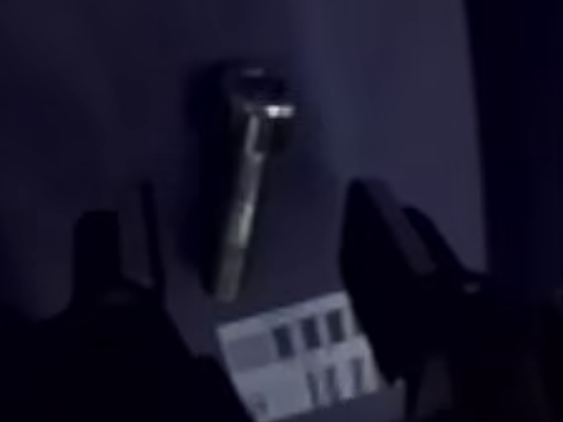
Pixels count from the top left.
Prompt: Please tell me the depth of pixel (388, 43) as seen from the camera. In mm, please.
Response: 181 mm

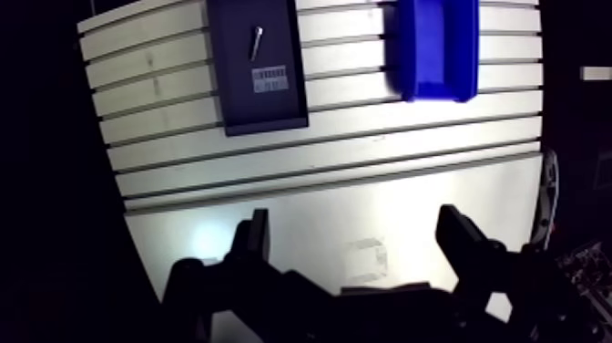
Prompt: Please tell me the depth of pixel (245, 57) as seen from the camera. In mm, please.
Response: 493 mm

